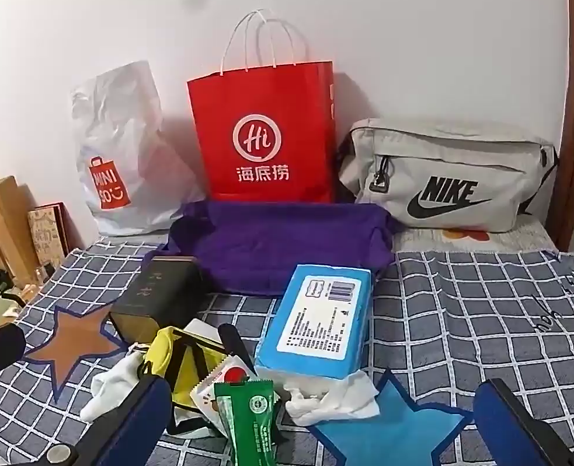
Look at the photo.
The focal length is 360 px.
Is the spot at pixel (x=149, y=158) more in the foreground than the spot at pixel (x=501, y=280)? (yes/no)
=> No.
what depth is the spot at pixel (x=320, y=459) at
=> 26.8 centimetres.
Which is closer to where the photo was taken from, the spot at pixel (x=100, y=87) or the spot at pixel (x=241, y=319)?
=> The spot at pixel (x=241, y=319).
please estimate depth for the spot at pixel (x=504, y=37)
=> 51.6 centimetres.
Compute the depth of the spot at pixel (x=417, y=252) in camera coordinates.
=> 52.6 centimetres.
